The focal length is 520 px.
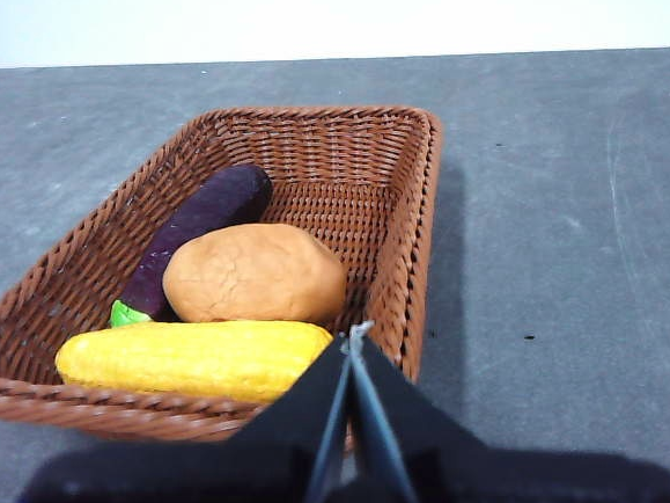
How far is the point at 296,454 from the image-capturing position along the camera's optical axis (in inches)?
2.43

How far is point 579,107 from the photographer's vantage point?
0.512 m

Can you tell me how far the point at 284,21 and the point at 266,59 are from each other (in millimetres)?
59

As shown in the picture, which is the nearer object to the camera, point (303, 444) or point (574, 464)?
point (574, 464)

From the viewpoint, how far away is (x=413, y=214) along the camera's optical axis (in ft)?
0.897

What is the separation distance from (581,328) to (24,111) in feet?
2.125

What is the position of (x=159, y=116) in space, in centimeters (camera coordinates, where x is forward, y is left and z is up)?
(59.0, 19.5, 15.0)

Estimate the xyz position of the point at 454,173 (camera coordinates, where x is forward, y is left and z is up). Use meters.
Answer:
(0.432, -0.100, 0.066)

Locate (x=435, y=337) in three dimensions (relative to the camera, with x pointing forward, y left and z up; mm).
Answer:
(287, -56, -48)

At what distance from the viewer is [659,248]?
32.8 cm

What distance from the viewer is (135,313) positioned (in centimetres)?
26.8

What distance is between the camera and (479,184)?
0.412 metres

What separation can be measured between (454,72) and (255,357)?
520 millimetres

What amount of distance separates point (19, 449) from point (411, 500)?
25.3 centimetres

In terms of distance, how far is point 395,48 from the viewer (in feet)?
2.281

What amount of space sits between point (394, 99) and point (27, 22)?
0.552m

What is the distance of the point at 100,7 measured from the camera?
28.53 inches

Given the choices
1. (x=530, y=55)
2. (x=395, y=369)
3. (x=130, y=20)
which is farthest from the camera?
(x=130, y=20)

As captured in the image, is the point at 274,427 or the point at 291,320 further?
the point at 291,320

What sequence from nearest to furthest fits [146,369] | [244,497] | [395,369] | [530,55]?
[244,497] < [395,369] < [146,369] < [530,55]

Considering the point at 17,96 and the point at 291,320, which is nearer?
the point at 291,320

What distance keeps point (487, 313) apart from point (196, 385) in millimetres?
166

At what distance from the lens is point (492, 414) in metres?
0.245
